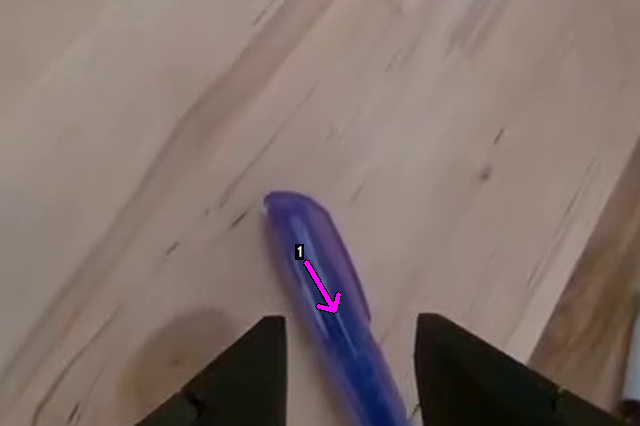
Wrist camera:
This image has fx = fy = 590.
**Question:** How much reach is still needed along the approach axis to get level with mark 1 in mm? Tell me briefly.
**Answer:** Around 16 millimetres to go.

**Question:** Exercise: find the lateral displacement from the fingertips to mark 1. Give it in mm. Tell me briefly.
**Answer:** Best guess: 4 millimetres to the left.

